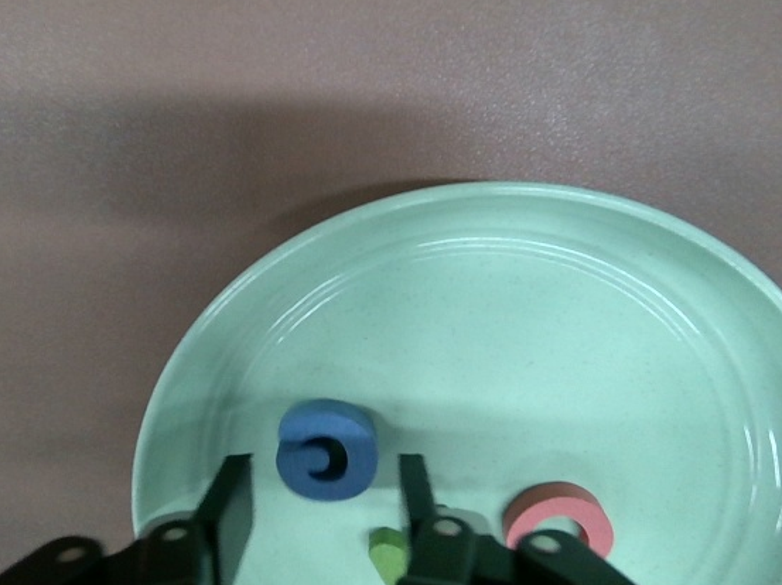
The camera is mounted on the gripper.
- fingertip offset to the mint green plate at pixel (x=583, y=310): Right: 2.9 inches, up: 2.1 inches and back: 0.1 inches.
